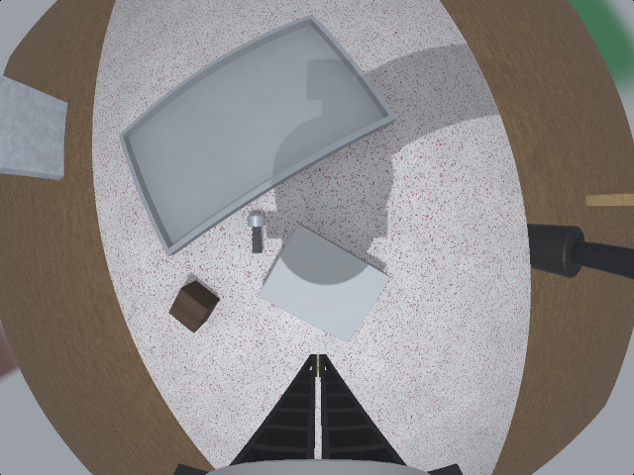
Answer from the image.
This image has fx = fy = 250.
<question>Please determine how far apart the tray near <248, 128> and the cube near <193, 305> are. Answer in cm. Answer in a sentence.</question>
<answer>The 3D distance between the tray near <248, 128> and the cube near <193, 305> comes to 20.3 cm.</answer>
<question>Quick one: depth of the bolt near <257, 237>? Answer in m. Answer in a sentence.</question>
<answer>Measured from the camera, the bolt near <257, 237> is 0.250 m away.</answer>
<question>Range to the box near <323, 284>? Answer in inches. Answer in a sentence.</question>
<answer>The box near <323, 284> lies at roughly 9.4 in from the camera.</answer>
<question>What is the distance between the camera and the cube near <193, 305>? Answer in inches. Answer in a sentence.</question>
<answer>Measured from the camera, the cube near <193, 305> is 9.1 in away.</answer>
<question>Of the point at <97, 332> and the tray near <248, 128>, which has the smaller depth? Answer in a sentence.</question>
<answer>Of the point at <97, 332> and the tray near <248, 128>, the shallower in depth is the tray near <248, 128>.</answer>
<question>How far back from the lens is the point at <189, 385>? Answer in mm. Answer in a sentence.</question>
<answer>The point at <189, 385> is at a depth of 278 mm.</answer>
